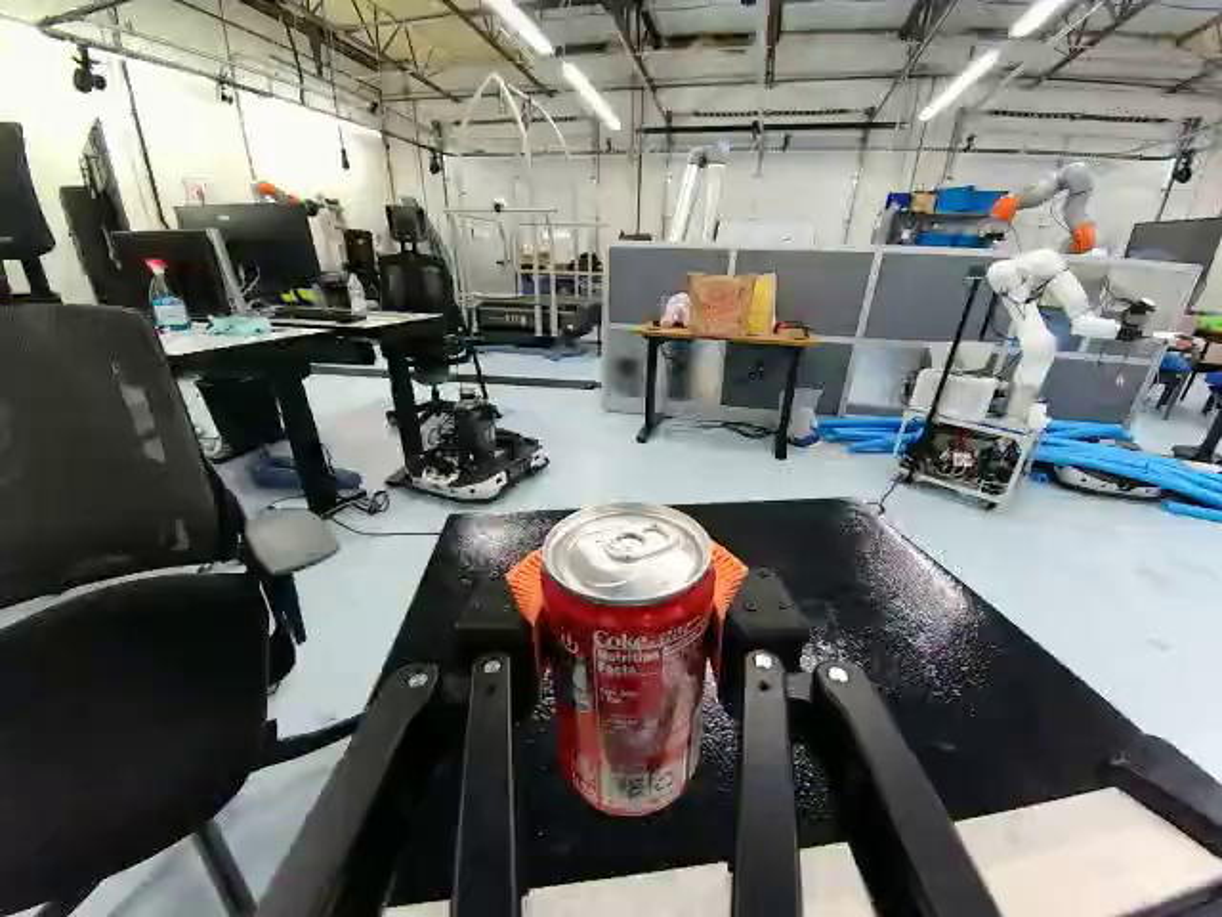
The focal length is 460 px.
What gripper opening do I need for the red can @ (625, 564)?
A: 7.0 centimeters
B: 4.9 centimeters

B: 4.9 centimeters

Tell me how far into the scene the red can @ (625, 564) sits, measured from the camera.
A: 26.5 centimeters
B: 14.4 centimeters

B: 14.4 centimeters

